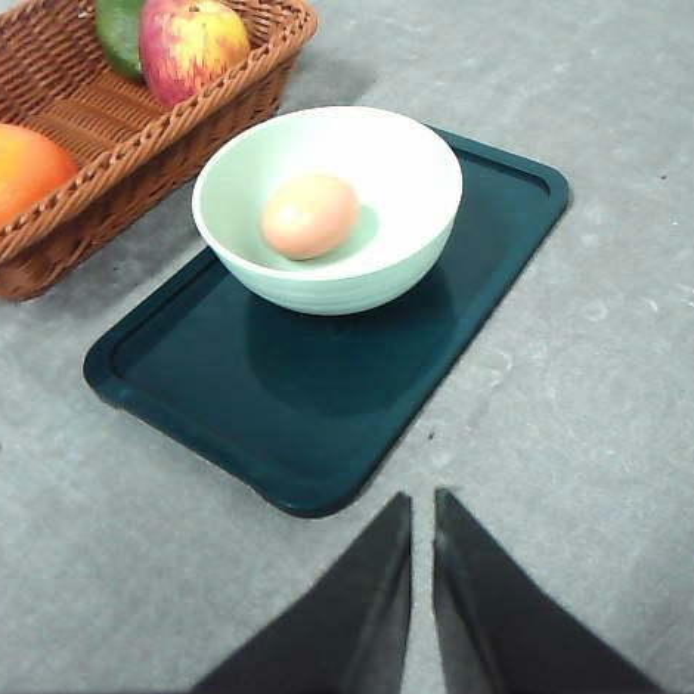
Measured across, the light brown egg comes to 5.6 cm.
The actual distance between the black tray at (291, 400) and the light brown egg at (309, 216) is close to 10.0 cm.
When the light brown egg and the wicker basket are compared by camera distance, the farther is the wicker basket.
